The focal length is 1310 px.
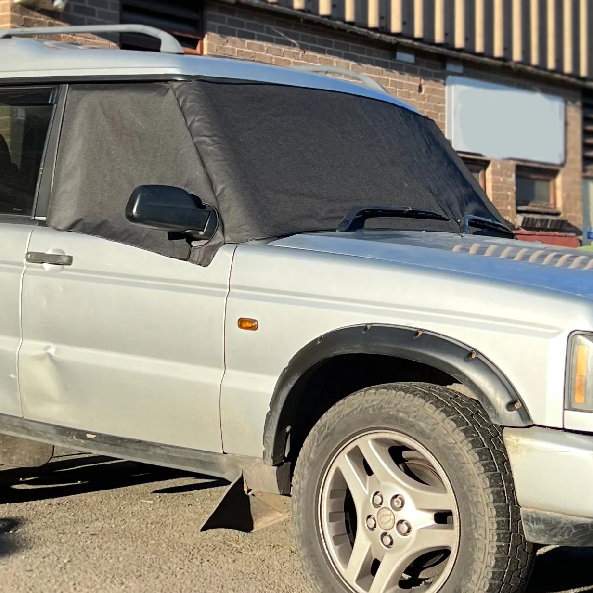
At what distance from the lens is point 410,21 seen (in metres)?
13.5

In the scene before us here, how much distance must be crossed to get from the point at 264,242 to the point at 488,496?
1321 mm

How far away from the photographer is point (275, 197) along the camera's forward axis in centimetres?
507

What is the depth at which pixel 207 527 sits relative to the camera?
4890 mm

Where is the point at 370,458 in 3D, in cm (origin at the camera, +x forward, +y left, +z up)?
(439, -25, -54)

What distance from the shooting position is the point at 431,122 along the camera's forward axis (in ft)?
20.5

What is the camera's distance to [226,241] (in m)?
4.87

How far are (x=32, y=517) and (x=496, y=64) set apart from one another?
32.5ft

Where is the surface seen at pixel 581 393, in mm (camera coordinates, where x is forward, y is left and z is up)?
(4074, -885, -299)

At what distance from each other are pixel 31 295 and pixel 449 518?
2.02 meters

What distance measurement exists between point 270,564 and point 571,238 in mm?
7653

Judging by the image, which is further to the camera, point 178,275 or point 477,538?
point 178,275

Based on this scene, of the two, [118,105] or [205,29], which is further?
[205,29]

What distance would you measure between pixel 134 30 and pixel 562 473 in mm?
2999

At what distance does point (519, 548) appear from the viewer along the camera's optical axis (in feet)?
13.7

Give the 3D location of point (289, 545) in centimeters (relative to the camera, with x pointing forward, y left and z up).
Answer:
(579, 3, -109)

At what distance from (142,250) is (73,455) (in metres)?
2.36

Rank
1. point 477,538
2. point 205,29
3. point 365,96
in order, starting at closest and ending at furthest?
point 477,538 → point 365,96 → point 205,29

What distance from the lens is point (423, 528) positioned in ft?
14.1

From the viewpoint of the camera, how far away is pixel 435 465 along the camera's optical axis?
13.9 feet

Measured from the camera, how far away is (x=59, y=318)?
523 centimetres

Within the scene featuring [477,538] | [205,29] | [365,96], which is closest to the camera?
[477,538]
